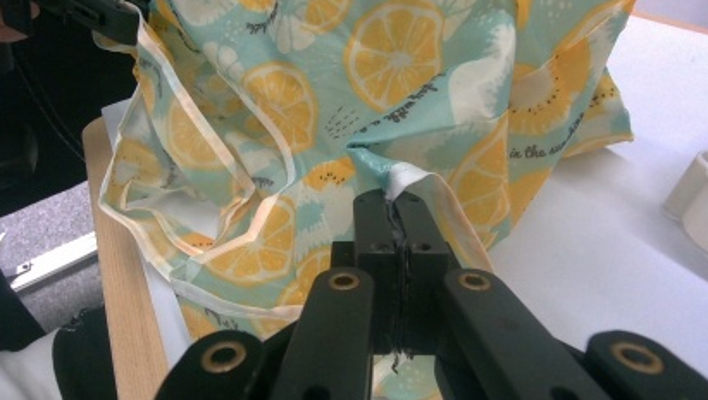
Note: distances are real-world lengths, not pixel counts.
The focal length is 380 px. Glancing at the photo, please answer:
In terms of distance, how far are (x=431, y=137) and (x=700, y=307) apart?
0.535 feet

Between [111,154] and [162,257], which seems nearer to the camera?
[162,257]

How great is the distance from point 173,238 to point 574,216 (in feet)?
0.801

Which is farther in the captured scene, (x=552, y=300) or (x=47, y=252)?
(x=47, y=252)

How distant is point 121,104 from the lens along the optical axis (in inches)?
14.68

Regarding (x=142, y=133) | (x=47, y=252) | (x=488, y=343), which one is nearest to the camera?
(x=488, y=343)

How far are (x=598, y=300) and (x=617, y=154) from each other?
0.119 m

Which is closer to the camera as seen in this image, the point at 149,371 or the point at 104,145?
the point at 149,371

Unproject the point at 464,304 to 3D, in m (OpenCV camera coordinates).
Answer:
(0.019, 0.018, 0.064)

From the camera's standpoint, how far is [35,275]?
108.7 cm

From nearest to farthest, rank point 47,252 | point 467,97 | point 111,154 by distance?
point 467,97 < point 111,154 < point 47,252

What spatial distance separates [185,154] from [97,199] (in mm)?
136

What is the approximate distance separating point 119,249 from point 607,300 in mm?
301

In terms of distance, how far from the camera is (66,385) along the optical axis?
26.2 centimetres

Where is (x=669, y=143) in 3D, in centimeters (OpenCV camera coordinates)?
(21.5, -3.8, 25.3)

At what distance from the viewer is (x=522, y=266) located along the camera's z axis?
0.666ft

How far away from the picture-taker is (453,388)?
6.7 centimetres

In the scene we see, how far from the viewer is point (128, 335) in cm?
21.8

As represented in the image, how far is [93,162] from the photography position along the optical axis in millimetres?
335

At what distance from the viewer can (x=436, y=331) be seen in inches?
3.05

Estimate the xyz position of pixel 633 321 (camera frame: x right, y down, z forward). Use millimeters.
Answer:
(133, 58, 177)

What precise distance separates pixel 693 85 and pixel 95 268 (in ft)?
4.409

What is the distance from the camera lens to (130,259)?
0.254 m
